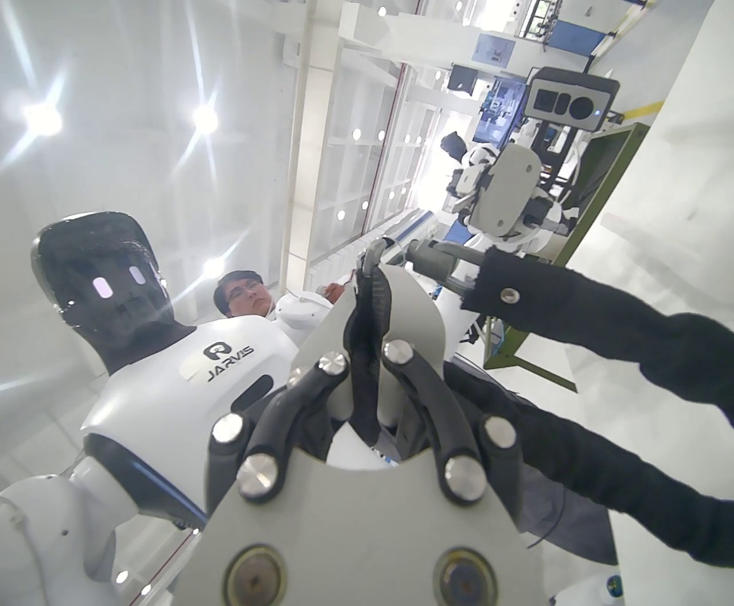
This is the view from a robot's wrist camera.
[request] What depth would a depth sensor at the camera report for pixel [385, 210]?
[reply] 7.03 m
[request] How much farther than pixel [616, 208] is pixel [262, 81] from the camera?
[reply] 3.23 m
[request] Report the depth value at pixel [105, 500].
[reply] 0.28 m
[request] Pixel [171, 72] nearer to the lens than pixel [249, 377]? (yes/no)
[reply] no
